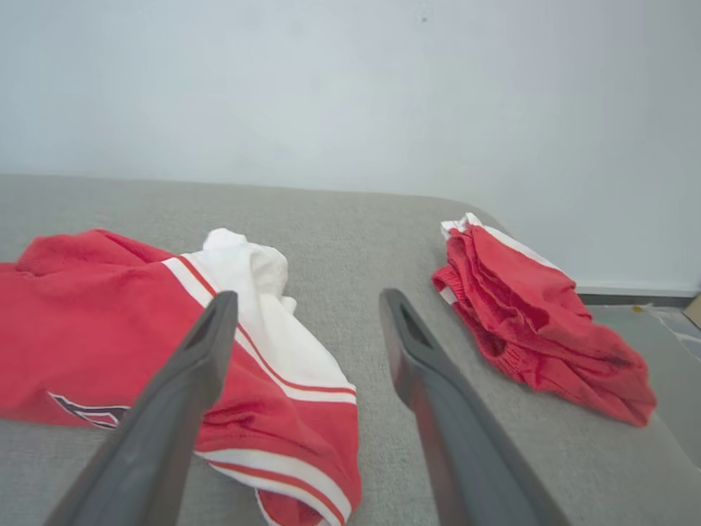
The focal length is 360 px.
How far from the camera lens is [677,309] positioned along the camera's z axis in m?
0.974

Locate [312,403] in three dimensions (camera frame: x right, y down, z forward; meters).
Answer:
(-0.024, 0.090, 0.220)

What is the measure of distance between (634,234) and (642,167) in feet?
0.531

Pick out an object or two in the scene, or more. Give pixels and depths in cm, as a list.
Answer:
- garment (35, 344): 18.0 cm

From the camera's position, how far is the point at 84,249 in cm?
22.0

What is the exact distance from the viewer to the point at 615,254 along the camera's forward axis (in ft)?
2.679

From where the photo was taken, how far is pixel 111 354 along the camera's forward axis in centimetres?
17.7

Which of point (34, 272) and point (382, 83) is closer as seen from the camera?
point (34, 272)

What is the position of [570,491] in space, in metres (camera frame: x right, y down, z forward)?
(0.138, 0.143, 0.218)

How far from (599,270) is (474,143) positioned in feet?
1.519

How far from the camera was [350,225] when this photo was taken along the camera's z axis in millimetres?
411

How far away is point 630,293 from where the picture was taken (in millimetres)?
893

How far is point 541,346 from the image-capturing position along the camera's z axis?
0.257m

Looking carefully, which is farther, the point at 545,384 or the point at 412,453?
the point at 545,384

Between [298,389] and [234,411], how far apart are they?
0.208ft

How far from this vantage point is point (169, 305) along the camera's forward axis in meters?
0.190

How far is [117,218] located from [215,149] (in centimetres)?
27.5

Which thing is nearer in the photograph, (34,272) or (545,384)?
(34,272)
